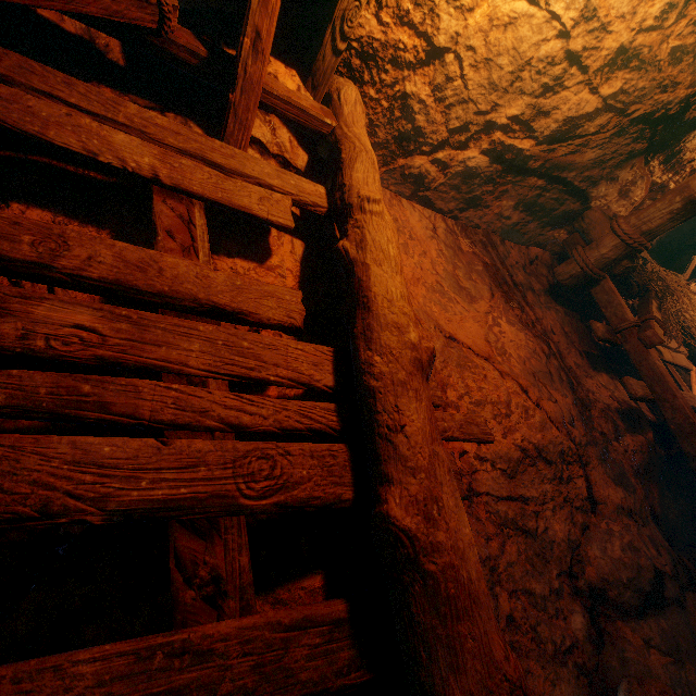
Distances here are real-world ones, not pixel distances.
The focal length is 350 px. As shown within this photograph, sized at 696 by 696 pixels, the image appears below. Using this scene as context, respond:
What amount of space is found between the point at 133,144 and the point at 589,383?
4719 mm

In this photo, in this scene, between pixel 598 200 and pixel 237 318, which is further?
pixel 598 200

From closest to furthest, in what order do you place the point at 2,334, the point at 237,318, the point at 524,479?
the point at 2,334 → the point at 237,318 → the point at 524,479

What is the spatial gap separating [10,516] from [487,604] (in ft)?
4.73

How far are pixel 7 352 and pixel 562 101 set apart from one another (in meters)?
4.25

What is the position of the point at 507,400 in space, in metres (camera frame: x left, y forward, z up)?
(-1.34, 2.93, -0.44)

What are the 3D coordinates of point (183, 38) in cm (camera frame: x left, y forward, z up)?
(98, 206, 183)

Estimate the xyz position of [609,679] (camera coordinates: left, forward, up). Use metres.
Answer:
(-1.72, 2.29, -2.18)

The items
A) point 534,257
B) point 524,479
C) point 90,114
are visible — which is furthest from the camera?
point 534,257

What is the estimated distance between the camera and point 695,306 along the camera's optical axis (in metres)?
4.67

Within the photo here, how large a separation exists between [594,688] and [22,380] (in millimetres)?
3486

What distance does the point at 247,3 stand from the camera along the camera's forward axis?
203 centimetres

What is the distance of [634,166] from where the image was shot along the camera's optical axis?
13.0 ft

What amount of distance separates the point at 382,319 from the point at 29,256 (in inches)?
53.2

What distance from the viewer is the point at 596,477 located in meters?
3.16

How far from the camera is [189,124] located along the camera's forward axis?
2203 millimetres

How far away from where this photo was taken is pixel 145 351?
1276mm

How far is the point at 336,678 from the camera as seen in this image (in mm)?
1081

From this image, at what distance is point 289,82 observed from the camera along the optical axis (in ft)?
8.00

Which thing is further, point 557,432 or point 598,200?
point 598,200

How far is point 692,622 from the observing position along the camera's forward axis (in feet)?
8.61

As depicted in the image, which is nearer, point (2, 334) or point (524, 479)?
point (2, 334)

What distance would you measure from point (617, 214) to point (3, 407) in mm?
6147
